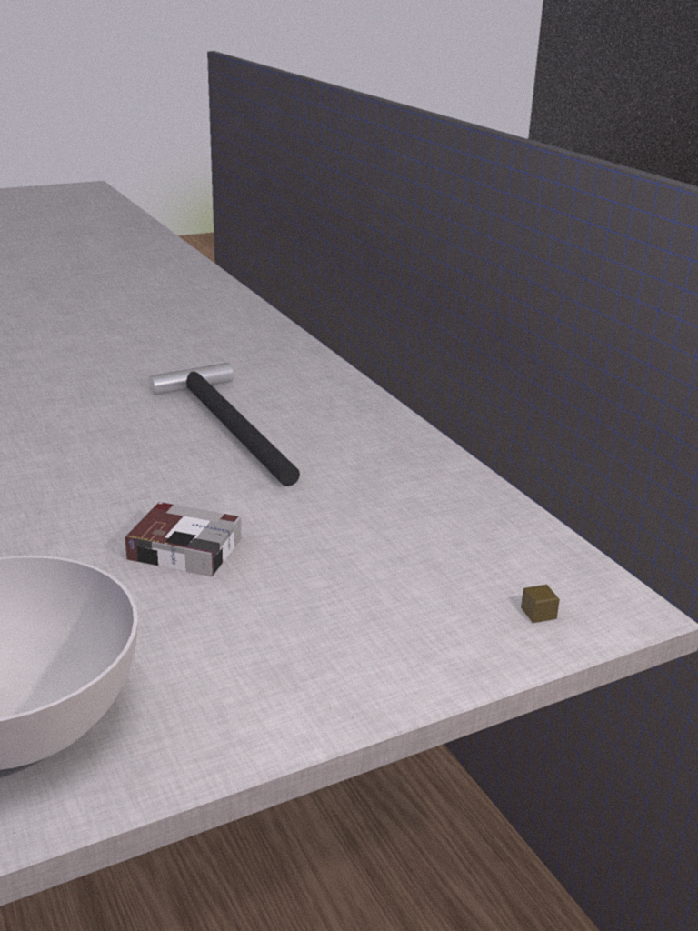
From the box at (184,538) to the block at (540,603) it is 339 millimeters.
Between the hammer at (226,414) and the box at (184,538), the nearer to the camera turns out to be the box.
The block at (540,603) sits 884 millimeters from the camera.
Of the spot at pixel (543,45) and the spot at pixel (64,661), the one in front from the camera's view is the spot at pixel (64,661).
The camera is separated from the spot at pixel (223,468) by 1139 millimeters.
